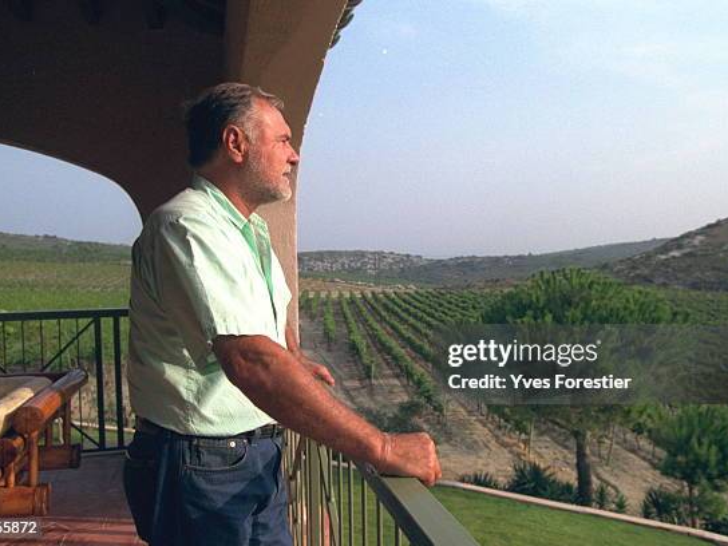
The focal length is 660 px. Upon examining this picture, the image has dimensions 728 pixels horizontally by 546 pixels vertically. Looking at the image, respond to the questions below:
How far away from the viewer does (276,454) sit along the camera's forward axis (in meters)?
1.08

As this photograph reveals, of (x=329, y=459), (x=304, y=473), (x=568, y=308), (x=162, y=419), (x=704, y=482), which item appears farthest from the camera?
(x=568, y=308)

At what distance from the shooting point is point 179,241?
83cm

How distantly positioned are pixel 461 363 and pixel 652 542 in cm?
2631

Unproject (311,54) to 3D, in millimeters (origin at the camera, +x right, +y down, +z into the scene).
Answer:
(-189, -779, 2352)

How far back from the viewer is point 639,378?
37379 mm

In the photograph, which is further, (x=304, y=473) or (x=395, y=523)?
(x=304, y=473)

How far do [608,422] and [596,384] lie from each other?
114 inches

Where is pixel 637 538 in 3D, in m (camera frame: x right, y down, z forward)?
(7.79, 7.57, 18.89)

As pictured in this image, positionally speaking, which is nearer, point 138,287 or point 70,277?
point 138,287

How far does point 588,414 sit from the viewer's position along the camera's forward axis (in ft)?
125

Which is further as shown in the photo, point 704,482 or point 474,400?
point 474,400

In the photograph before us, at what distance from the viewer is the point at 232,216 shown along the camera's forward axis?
3.19ft

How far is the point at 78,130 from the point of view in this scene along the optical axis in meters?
4.11

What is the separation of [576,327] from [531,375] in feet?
13.7

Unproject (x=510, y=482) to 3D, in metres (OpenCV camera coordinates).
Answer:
(7.34, 10.50, 33.19)

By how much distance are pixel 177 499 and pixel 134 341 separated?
242mm

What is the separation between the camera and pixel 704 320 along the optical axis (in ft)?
145

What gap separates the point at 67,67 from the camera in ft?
13.1

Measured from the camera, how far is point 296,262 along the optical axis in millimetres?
3103

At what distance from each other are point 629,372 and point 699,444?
5261 mm

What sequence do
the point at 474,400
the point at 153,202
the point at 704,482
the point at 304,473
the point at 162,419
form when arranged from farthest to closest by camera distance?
the point at 474,400
the point at 704,482
the point at 153,202
the point at 304,473
the point at 162,419

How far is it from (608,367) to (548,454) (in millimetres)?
6785
